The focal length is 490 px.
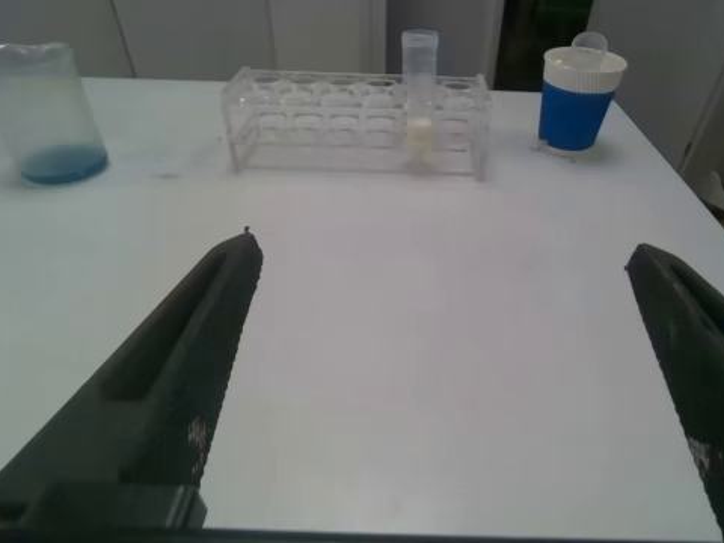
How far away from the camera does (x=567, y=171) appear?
464mm

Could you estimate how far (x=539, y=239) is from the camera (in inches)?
14.98

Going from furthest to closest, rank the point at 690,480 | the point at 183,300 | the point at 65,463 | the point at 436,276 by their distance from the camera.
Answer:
1. the point at 436,276
2. the point at 690,480
3. the point at 183,300
4. the point at 65,463

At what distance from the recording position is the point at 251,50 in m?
1.337

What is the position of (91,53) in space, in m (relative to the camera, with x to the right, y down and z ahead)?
(-0.712, -0.576, 1.354)

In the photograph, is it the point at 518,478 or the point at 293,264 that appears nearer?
the point at 518,478

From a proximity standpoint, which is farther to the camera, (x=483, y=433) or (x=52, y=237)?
(x=52, y=237)

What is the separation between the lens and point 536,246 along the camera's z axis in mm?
374

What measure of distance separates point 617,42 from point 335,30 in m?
0.844

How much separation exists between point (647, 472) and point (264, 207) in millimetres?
335

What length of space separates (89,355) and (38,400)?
0.035m

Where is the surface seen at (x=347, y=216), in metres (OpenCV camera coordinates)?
(-0.011, -0.046, 0.412)

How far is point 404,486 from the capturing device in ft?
0.761

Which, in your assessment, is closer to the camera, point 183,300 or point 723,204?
point 183,300

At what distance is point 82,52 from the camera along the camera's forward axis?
134.5 cm

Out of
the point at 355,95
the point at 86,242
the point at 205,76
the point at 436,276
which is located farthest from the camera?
the point at 205,76

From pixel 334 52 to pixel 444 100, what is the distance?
2.533 feet

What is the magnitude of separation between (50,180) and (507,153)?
1.413 ft

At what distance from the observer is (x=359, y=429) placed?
257 mm

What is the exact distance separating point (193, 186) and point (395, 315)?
0.796 feet

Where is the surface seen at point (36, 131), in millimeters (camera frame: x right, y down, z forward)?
(-269, -116, 429)

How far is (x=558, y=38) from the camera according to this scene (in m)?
2.520

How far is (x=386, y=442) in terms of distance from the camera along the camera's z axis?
250 mm
